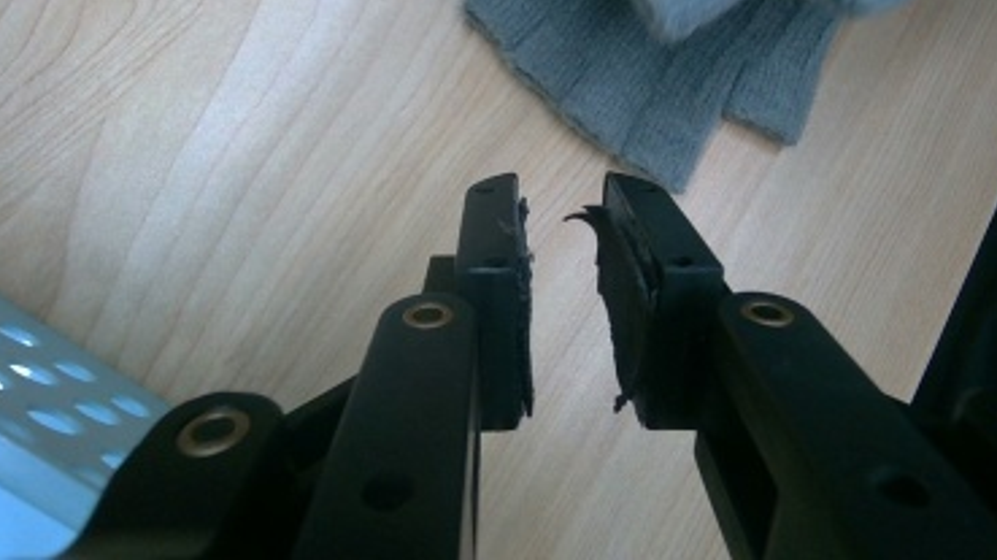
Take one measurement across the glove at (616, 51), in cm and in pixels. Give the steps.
Physical size ≈ 12.2 cm
Opposite edges: (465, 3), (807, 113)
Apparent size = √((807 - 465)² + (113 - 3)²) = 359 px
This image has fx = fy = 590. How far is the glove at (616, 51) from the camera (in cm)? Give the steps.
Distance from the camera = focal length × physical size / apparent size = 590 × 12.2 / 359 = 20.1 cm
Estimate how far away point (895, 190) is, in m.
0.207
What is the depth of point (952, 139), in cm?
21.6
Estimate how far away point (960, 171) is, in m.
0.214
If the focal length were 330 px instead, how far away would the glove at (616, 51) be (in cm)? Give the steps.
Distance from the camera = focal length × physical size / apparent size = 330 × 12.2 / 359 = 11.2 cm
